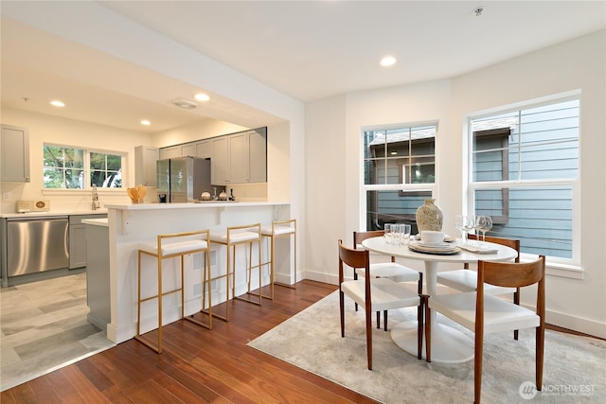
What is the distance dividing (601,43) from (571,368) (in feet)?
8.58

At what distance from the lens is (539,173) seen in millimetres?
2832

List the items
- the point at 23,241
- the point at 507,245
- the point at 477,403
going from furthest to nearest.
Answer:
the point at 23,241, the point at 507,245, the point at 477,403

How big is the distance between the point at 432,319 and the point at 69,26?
3.35 meters

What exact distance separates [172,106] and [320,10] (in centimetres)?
196

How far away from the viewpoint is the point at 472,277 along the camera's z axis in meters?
2.29

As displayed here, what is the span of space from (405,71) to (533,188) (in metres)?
1.81

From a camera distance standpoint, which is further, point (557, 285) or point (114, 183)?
point (114, 183)

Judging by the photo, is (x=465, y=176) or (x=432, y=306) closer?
(x=432, y=306)

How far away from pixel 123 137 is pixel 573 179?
6.91 meters

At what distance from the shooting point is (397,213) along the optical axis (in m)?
3.66

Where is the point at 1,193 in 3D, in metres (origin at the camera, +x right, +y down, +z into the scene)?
(-4.48, -0.13, 4.14)

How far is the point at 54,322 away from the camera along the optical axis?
2.68m

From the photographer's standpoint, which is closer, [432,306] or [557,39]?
[432,306]

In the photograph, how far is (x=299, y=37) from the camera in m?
2.42

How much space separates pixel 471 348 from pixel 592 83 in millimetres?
2472

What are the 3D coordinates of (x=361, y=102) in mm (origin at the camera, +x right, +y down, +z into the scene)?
(765, -1306, 3662)

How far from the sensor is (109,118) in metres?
4.85

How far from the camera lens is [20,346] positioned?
223cm

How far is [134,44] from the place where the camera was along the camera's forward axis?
7.14 feet

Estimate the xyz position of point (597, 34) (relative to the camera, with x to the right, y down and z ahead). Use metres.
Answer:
(2.50, -1.42, 2.37)

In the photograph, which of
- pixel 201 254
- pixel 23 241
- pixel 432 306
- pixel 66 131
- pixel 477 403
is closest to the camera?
pixel 477 403

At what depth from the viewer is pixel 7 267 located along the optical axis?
149 inches
